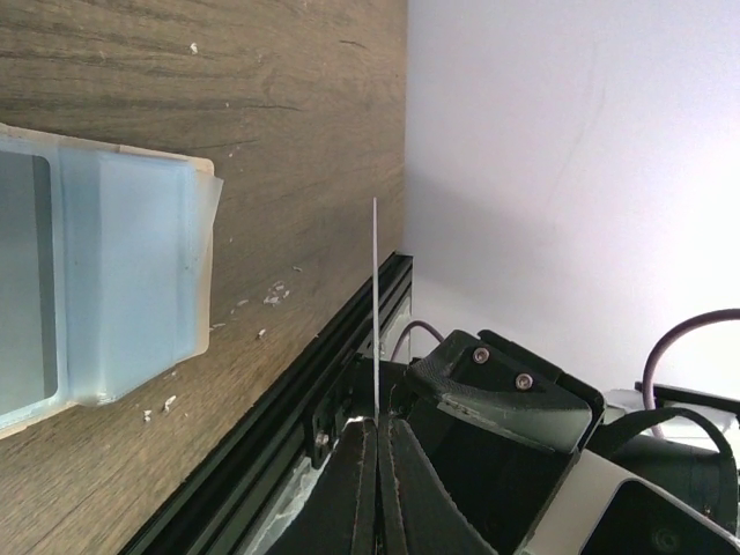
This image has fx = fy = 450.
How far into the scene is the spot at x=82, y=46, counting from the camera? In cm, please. 16.9
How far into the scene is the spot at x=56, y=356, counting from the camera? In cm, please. 16.3
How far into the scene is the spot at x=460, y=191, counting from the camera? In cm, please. 68.7
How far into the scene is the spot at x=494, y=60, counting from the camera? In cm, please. 61.4
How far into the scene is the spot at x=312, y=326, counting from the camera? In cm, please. 40.6
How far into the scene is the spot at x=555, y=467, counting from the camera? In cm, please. 17.3
